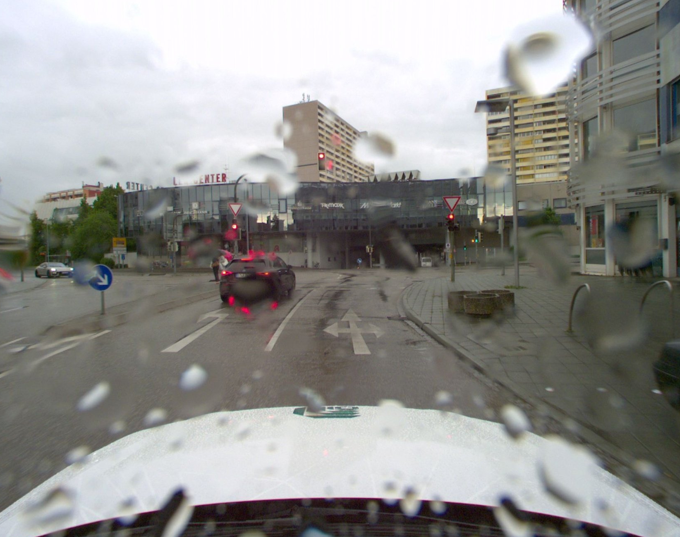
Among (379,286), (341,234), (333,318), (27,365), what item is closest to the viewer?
(27,365)

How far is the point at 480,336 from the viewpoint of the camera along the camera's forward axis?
6.94 m

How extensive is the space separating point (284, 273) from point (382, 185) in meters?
49.7

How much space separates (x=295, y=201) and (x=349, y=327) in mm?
50653

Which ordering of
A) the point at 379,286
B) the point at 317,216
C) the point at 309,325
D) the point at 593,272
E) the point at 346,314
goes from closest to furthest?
1. the point at 309,325
2. the point at 346,314
3. the point at 379,286
4. the point at 593,272
5. the point at 317,216

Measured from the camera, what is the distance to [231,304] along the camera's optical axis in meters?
11.6

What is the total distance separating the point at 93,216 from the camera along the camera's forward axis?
7035 cm

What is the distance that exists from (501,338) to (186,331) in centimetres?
561

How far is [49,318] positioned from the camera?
832 cm

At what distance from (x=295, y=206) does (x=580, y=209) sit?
41.8 m

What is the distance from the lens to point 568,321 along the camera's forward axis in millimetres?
7680

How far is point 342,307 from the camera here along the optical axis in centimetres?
1092

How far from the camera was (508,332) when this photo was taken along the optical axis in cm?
716

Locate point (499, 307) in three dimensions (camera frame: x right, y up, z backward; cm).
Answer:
(360, -85, -929)

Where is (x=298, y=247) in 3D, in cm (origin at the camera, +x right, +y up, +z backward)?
(-657, 336, -6261)

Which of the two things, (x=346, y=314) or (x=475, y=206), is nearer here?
(x=346, y=314)

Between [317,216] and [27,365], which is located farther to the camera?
[317,216]

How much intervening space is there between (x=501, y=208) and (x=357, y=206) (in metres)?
20.2

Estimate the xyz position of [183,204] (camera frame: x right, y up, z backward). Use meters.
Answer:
(-23.14, 9.35, -58.01)

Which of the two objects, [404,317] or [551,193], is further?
[551,193]

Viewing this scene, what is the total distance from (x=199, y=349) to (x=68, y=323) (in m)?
4.19

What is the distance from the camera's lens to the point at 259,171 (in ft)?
68.9

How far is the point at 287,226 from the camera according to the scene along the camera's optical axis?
5700 cm
